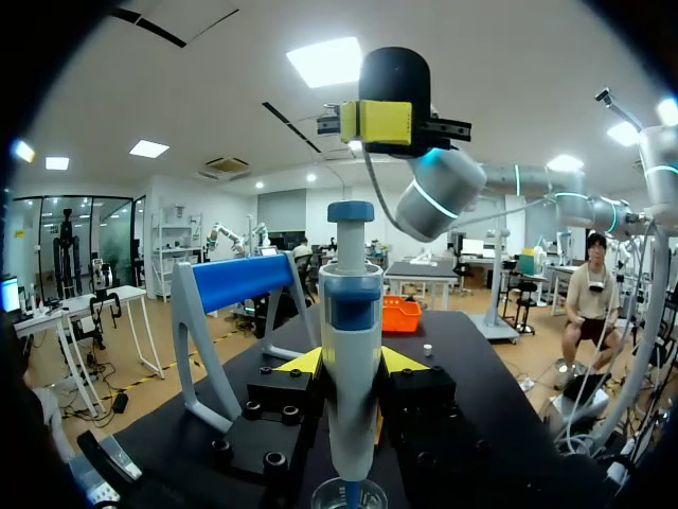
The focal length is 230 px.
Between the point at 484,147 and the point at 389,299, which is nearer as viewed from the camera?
the point at 389,299

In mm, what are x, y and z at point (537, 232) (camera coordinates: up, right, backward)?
(881, 4987, -4402)

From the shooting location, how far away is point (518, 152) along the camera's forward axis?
2.586 meters

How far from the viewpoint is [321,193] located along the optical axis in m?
5.755

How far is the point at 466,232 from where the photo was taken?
5081 mm

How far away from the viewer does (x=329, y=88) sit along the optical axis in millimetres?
1753

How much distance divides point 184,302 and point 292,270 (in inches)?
11.16

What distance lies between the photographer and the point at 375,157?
3792 mm

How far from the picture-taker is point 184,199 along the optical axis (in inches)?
146.80

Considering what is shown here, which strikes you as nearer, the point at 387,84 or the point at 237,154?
the point at 387,84

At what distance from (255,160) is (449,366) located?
4.341 meters

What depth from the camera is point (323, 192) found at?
5732 millimetres

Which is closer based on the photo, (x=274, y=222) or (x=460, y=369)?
(x=460, y=369)

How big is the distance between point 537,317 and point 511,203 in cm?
346.5

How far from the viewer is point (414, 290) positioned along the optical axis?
4356mm

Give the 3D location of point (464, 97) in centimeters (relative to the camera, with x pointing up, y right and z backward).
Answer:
(179.1, 121.2, -165.0)

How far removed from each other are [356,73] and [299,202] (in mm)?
4709

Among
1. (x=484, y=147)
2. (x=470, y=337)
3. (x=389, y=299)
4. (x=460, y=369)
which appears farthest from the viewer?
(x=484, y=147)

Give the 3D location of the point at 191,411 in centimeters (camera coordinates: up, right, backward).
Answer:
(-26.3, -28.7, -26.3)

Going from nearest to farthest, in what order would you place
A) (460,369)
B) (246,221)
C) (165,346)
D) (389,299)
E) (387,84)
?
(387,84)
(460,369)
(389,299)
(165,346)
(246,221)

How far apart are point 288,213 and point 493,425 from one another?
20.681ft

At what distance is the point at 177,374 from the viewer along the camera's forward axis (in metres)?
1.310

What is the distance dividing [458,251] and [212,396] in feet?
17.717
